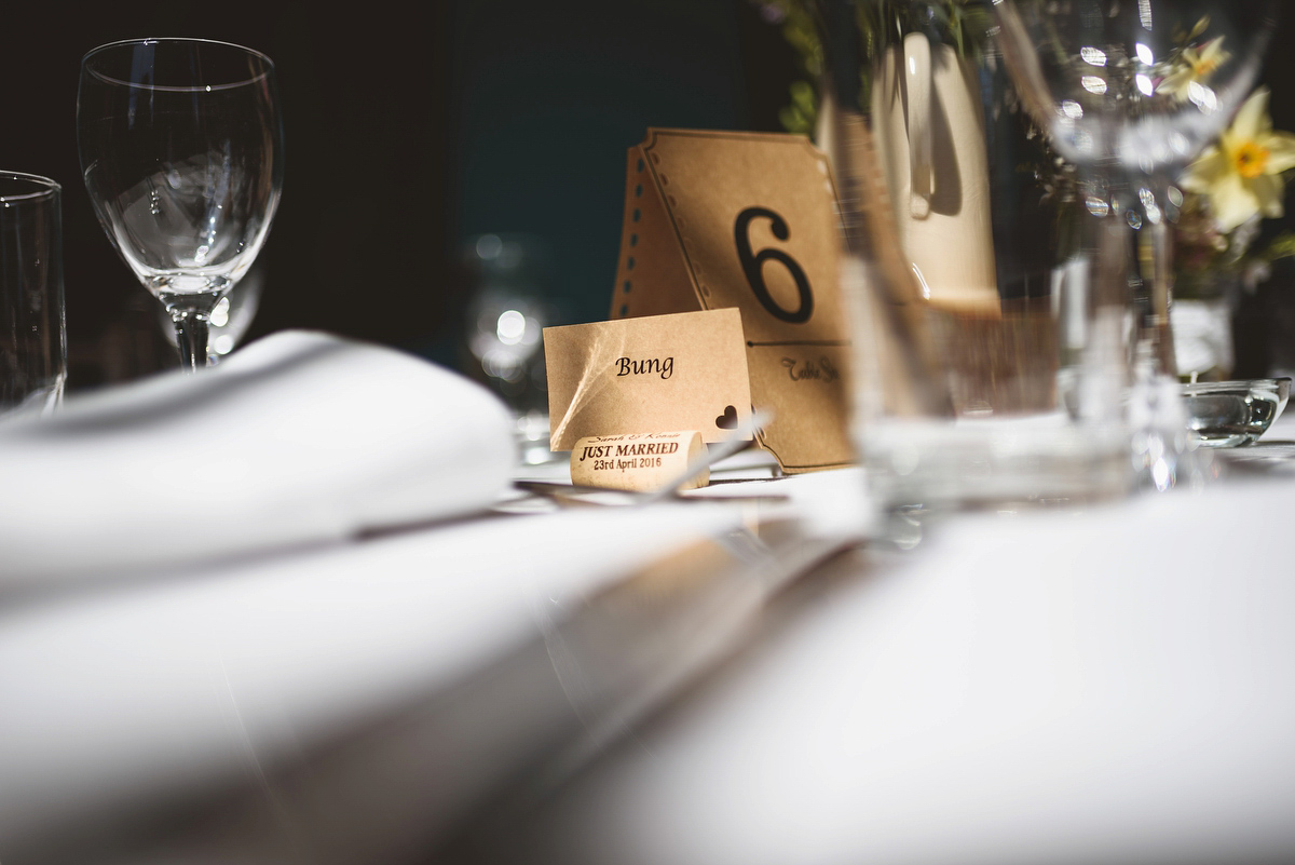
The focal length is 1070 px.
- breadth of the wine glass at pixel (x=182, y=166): 72 mm
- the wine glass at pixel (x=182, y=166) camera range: 387 mm
